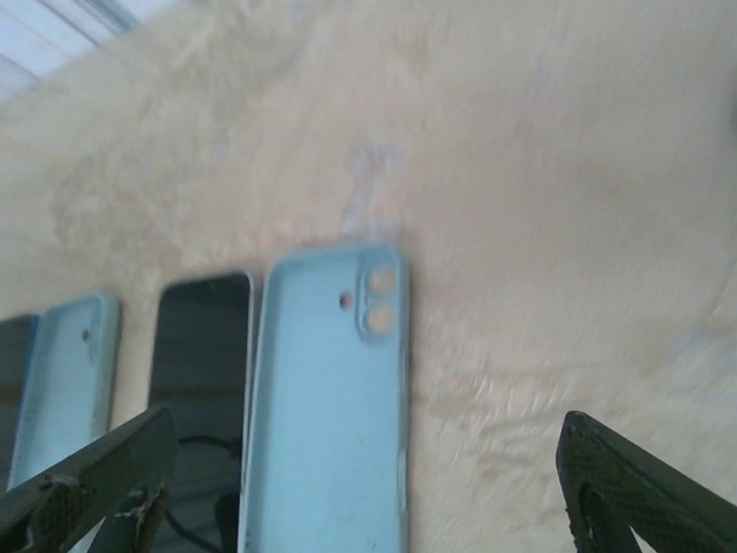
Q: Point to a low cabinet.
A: I don't see a low cabinet.
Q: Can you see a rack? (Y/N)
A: N.
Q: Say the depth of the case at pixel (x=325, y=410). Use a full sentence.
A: The z-distance from the camera to the case at pixel (x=325, y=410) is 206 millimetres.
